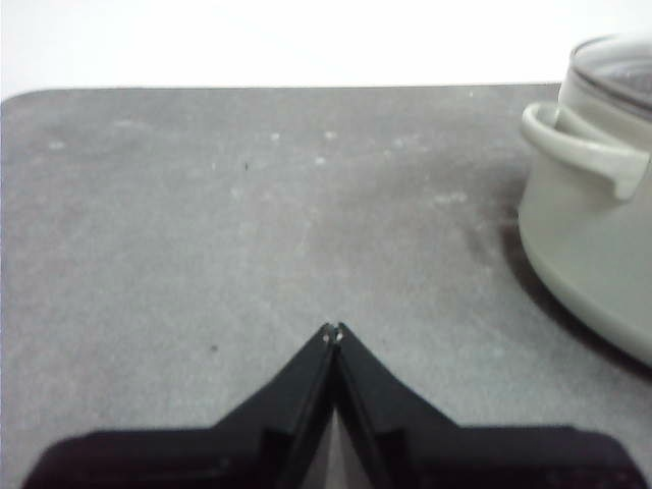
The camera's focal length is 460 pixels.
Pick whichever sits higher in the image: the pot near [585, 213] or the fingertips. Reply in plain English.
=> In the image, the pot near [585, 213] appears higher than the fingertips.
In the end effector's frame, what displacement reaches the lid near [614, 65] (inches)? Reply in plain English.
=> To get to the lid near [614, 65]: 7.6 inches to the right, 3.0 inches up and 9.0 inches forward.
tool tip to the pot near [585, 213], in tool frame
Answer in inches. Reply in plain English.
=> 5.3 inches to the right, 0.0 inches up and 4.8 inches forward from the fingertips.
